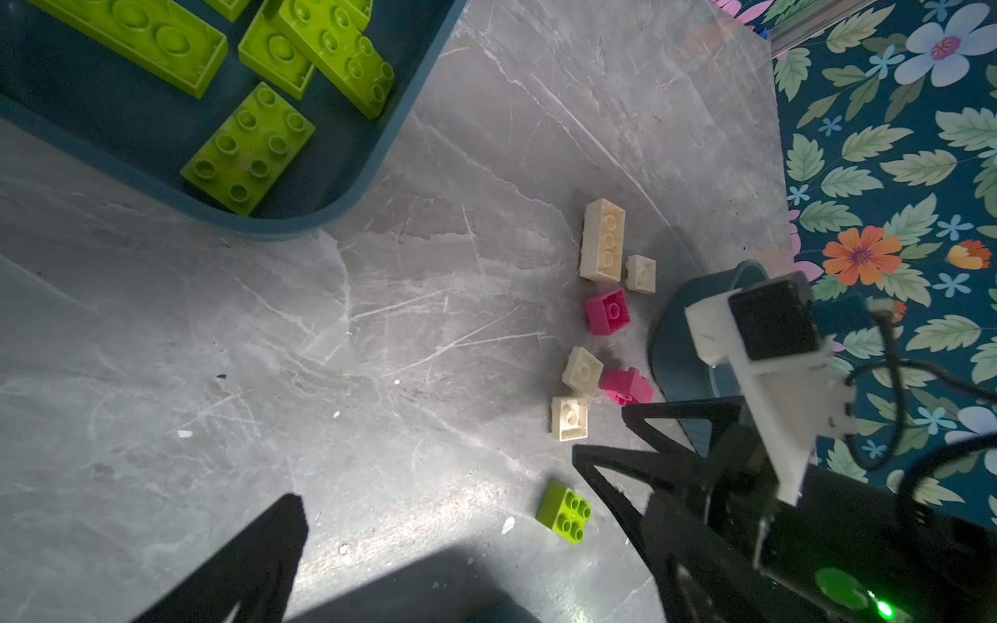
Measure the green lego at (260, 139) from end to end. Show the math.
Physical size ≈ 6.2 cm
Edge pixels: (211, 196), (290, 105)
Size in pixels = √((290 - 211)² + (196 - 105)²) = 121 px
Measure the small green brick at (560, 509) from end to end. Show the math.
Physical size ≈ 3.8 cm
Edge pixels: (544, 498), (584, 525)
Size in pixels = √((584 - 544)² + (525 - 498)²) = 48 px
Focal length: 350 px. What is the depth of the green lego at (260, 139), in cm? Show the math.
Depth = focal length · physical size / size in pixels = 350 · 6.2 / 121 = 17.9 cm
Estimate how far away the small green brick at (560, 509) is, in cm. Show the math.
Depth = focal length · physical size / size in pixels = 350 · 3.8 / 48 = 27.7 cm
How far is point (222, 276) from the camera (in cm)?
18.2
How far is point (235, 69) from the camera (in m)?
0.186
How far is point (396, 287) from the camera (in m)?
0.229
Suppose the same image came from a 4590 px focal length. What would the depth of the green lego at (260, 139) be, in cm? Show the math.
Depth = focal length · physical size / size in pixels = 4590 · 6.2 / 121 = 235.2 cm
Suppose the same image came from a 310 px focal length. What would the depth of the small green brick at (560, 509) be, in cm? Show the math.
Depth = focal length · physical size / size in pixels = 310 · 3.8 / 48 = 24.5 cm
